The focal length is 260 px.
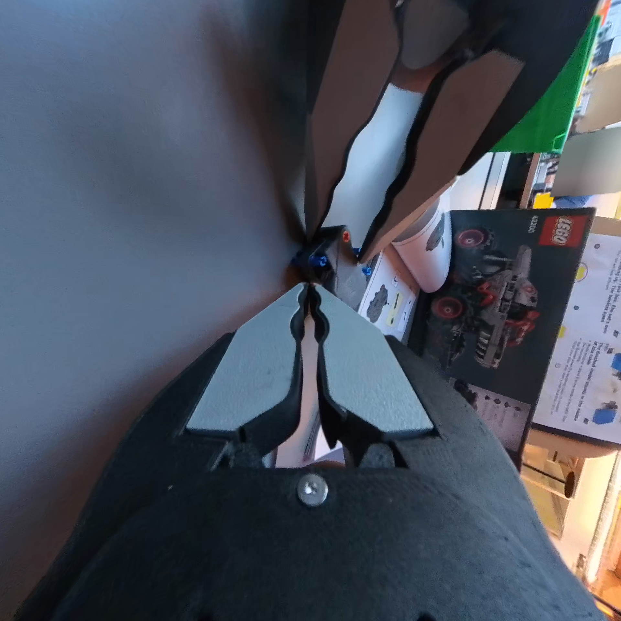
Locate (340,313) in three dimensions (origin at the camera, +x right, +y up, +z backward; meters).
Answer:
(0.012, -0.001, -0.108)

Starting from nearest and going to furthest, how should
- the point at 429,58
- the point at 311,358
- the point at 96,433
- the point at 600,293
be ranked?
the point at 96,433, the point at 429,58, the point at 311,358, the point at 600,293

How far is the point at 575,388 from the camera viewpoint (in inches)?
14.92

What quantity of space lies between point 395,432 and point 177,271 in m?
0.100

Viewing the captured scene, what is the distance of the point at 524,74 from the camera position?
0.098m

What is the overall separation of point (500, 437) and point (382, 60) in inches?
13.81

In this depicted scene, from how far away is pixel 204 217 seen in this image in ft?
0.370

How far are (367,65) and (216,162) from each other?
7.1cm

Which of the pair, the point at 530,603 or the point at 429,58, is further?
the point at 429,58

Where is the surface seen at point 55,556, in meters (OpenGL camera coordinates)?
(-0.094, -0.091, -0.097)

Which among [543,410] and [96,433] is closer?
[96,433]

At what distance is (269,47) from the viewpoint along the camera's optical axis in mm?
119

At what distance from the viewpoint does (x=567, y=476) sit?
3866 millimetres

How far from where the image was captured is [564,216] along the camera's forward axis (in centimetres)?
25.8

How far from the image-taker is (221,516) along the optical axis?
4.6cm

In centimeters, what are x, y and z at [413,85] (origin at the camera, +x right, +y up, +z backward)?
(5.5, 12.1, -14.0)

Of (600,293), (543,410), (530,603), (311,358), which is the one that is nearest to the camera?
(530,603)

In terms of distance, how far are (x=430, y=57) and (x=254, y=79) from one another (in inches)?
3.21

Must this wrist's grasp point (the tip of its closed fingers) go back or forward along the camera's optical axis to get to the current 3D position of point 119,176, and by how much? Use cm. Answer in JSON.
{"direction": "back", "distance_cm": 6.4}

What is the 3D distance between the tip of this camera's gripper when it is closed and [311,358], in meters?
0.064

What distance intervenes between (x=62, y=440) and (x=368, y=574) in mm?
109

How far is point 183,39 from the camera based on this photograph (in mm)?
94

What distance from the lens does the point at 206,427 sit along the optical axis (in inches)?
2.55

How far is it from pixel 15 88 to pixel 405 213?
5.59 inches

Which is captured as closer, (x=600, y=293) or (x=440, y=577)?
(x=440, y=577)

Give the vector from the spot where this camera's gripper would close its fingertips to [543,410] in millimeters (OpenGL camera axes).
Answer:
(350, -164, -238)

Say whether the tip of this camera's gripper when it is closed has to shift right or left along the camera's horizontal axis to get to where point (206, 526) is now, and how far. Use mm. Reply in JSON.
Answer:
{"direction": "left", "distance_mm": 18}
